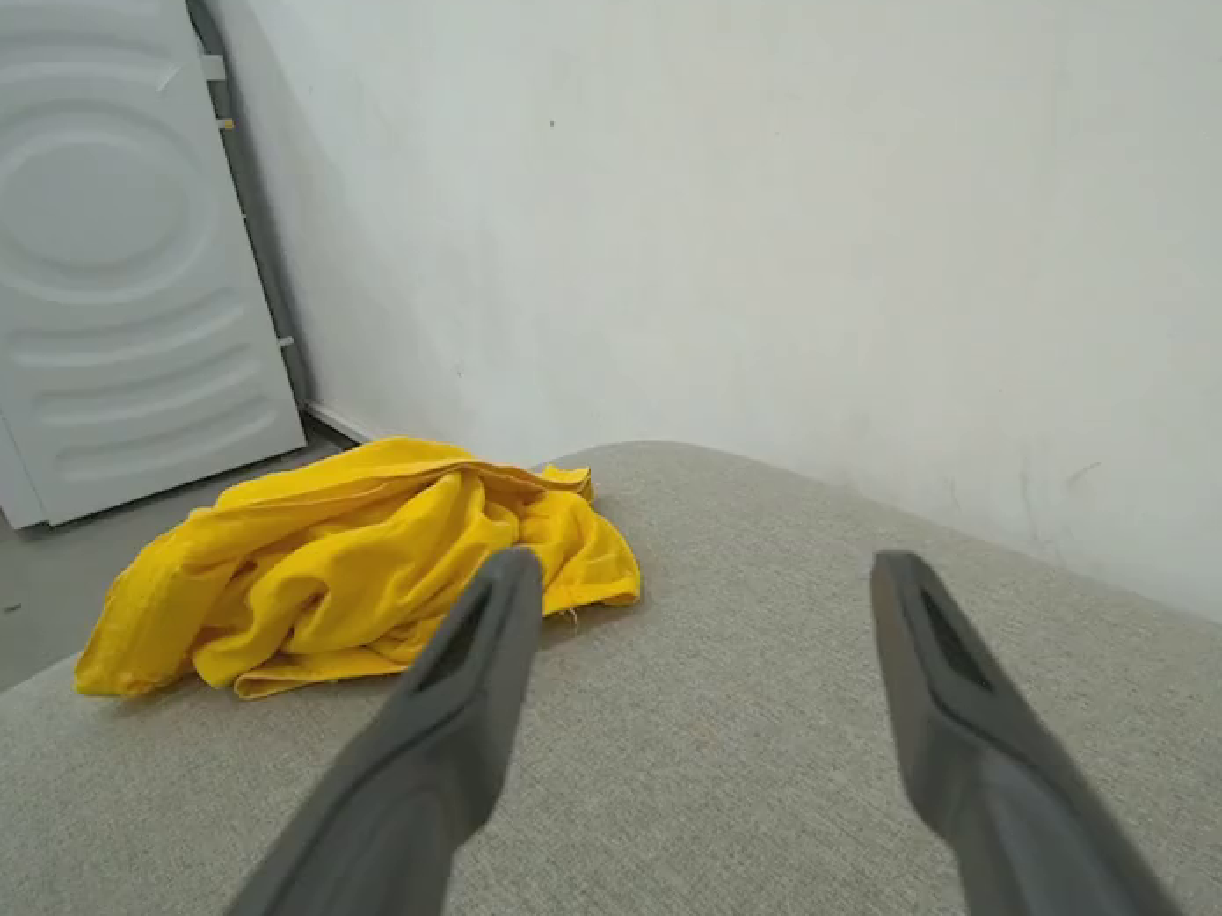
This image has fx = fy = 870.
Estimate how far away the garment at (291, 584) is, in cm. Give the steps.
True size ≈ 22.8 cm
Edge pixels: (87, 646), (592, 495)
Size in the image = √((592 - 87)² + (646 - 495)²) = 527 px
Distance = focal length · true size / size in the image = 870 · 22.8 / 527 = 37.6 cm
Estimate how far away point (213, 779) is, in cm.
33.1
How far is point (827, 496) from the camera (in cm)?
53.9
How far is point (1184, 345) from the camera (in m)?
0.479
